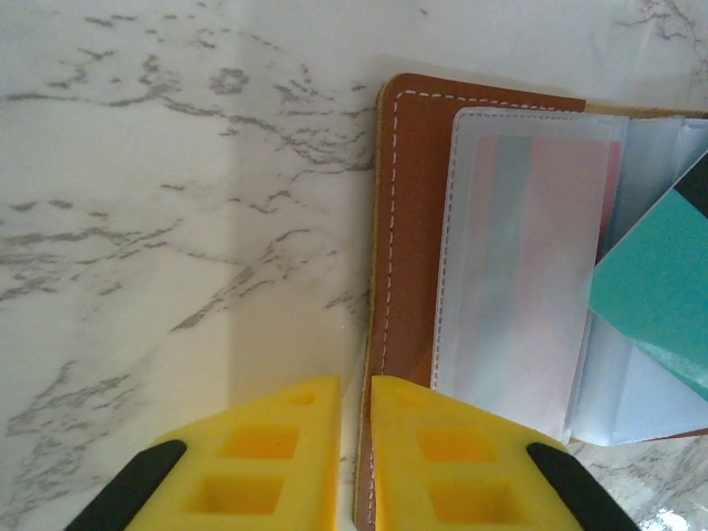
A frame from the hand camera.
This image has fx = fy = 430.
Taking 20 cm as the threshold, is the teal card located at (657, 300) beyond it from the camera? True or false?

false

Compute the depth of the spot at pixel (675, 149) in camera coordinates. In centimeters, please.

Estimated at 10.6 cm.

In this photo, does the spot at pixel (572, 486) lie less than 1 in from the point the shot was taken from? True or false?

false

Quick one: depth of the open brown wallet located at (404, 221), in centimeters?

About 8.7 cm.

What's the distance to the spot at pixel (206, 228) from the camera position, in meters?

Estimated at 0.072 m.

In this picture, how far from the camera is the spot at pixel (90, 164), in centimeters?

About 6.2 cm from the camera.

